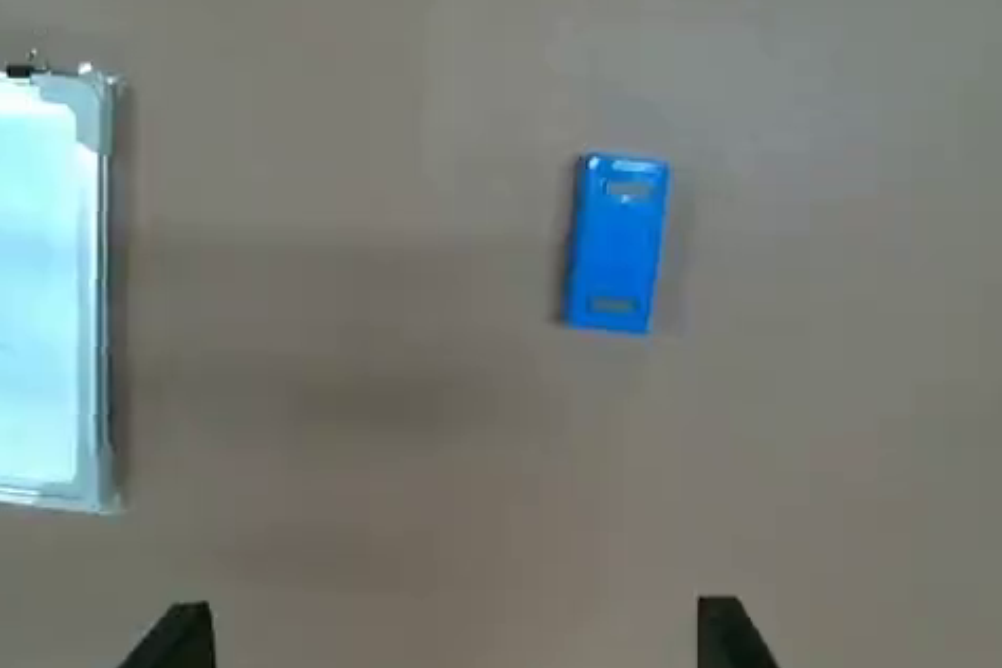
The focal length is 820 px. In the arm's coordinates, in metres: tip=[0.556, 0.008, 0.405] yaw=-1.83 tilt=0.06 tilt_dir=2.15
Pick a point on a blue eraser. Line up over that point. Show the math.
Blue eraser: at (620, 191)
Where the gripper would land: (520, 304)
Error right in the picture ≈ 0.063 m
Error up in the picture ≈ 0.075 m
Picture right, in the arm's axes = (cos(yaw), sin(yaw)) = (cos(-1.83), sin(-1.83)) = (-0.256, -0.967)
Picture up, in the arm's axes = (-sin(yaw), cos(yaw)) = (0.967, -0.256)
Move = error right · picture right + error up · picture up = 0.063 · (-0.256, -0.967) + 0.075 · (0.967, -0.256) = (0.056, -0.080) m
Target = tip + move = (0.556, 0.008) + (0.056, -0.080) = (0.612, -0.072) m
Distance to move = √(0.056² + (-0.080)²) = 0.098 m
Lined up before moving (within 0.02 m)? 0.098 ≥ 0.02, so no
